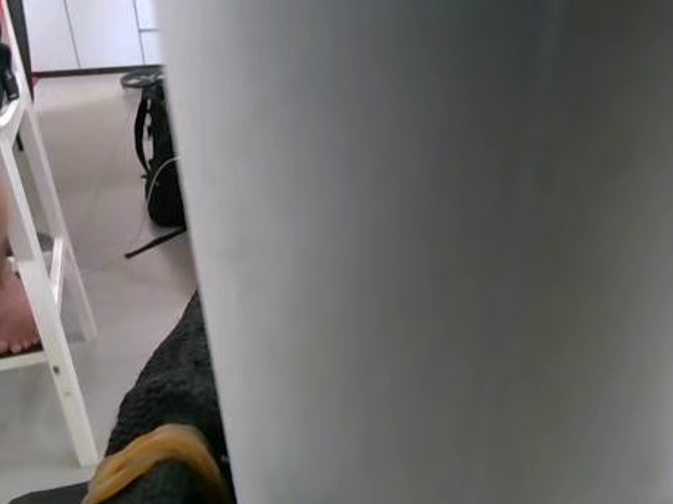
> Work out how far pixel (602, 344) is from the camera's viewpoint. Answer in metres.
The camera is 0.051 metres from pixel (602, 344).
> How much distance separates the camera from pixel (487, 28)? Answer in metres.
Close to 0.040 metres.
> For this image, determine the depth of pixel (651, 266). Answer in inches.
It's roughly 1.8 inches from the lens.
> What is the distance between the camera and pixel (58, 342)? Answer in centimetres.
Depth: 98.4 centimetres.
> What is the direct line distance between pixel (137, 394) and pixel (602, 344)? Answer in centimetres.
Just about 5.2 centimetres.
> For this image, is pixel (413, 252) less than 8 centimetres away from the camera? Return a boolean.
True
